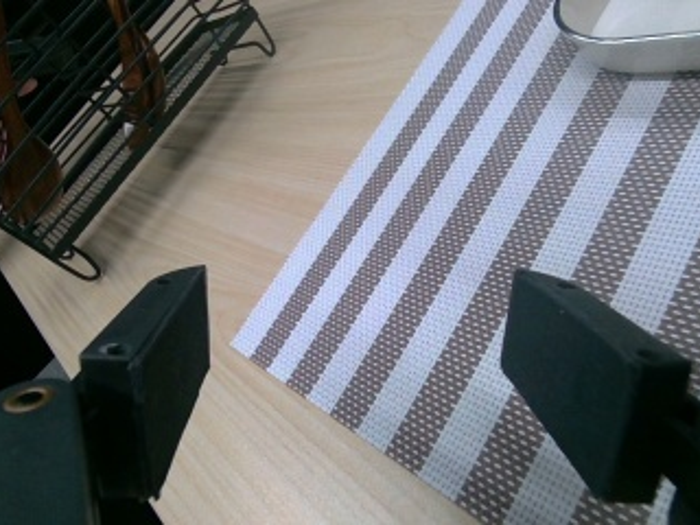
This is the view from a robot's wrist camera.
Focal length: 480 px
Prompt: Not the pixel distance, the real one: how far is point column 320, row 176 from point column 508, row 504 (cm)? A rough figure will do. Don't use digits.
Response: Fifteen centimetres.

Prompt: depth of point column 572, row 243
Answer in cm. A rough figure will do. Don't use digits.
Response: Fourteen centimetres.

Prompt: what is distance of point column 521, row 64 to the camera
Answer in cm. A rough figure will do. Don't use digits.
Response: Nineteen centimetres.

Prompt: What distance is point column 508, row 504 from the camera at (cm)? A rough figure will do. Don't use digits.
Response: Eleven centimetres.

